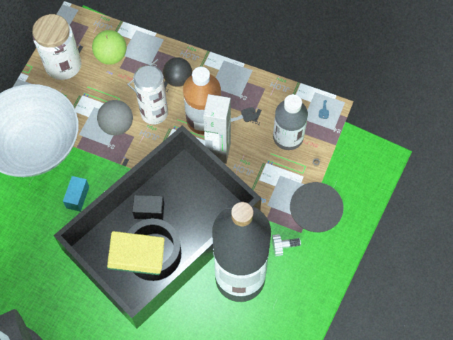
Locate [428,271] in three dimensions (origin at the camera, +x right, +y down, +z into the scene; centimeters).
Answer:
(54.1, 27.2, 214.6)

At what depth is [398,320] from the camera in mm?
2092

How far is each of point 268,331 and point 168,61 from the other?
53.9cm

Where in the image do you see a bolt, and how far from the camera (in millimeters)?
(283, 244), 1399 millimeters

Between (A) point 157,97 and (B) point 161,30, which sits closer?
(A) point 157,97

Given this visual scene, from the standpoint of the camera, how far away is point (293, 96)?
1.401 m

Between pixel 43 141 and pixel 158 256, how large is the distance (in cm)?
35.2

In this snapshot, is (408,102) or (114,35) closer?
(114,35)

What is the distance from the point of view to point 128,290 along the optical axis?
1.390m

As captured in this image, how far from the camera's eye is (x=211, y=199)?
1460 mm

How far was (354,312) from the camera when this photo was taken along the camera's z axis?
2.101 m

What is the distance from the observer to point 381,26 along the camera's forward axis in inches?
97.39

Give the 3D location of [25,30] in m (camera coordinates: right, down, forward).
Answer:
(-0.465, -0.321, 1.850)

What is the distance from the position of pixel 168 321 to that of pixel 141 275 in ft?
0.296

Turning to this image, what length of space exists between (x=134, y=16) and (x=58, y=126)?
1.055m

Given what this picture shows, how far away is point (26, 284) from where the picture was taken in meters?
1.399

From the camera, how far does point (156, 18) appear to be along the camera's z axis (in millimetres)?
2492

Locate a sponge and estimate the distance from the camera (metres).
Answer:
(136,253), 1.330 metres

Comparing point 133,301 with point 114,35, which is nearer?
point 133,301
